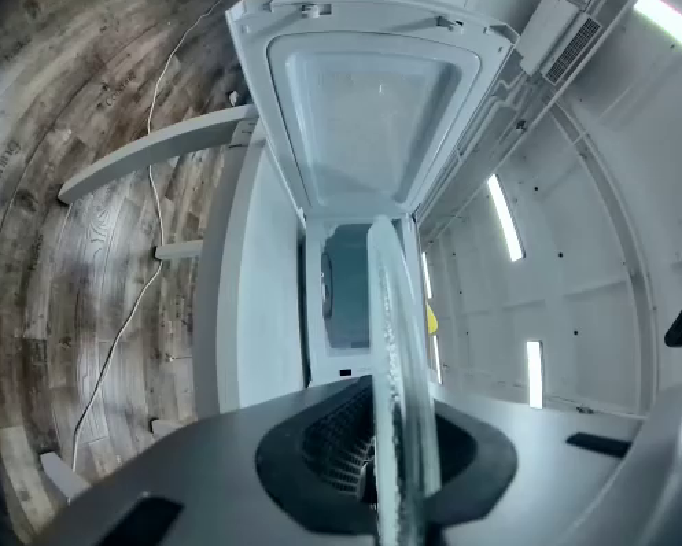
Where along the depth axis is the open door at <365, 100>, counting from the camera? Roughly 19.0 cm.
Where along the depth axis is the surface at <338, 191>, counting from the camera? Roughly 35.3 cm.
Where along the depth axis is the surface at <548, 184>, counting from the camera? Roughly 166.1 cm.
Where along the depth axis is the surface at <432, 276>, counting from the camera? Roughly 394.6 cm.
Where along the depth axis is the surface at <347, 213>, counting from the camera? Roughly 42.5 cm.
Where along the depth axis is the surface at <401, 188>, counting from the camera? Roughly 34.2 cm.
